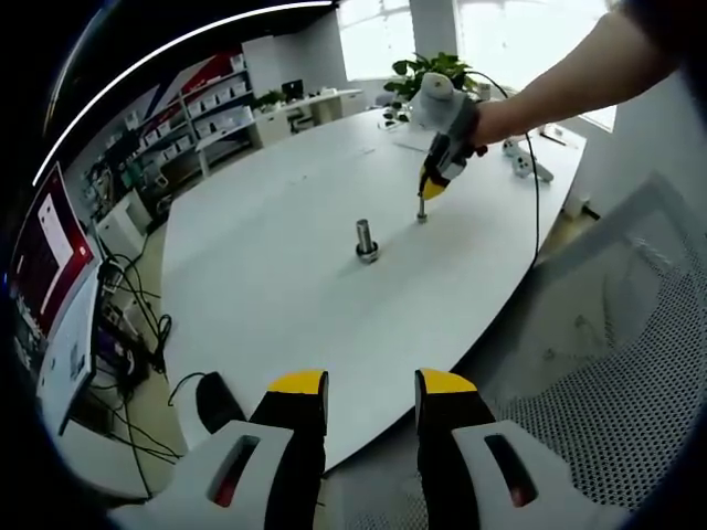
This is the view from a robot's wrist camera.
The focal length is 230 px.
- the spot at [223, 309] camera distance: 0.340 m
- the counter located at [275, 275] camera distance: 0.376 m
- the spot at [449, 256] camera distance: 0.354 m
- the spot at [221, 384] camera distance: 0.242 m
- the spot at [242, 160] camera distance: 0.922 m
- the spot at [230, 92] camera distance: 3.235 m
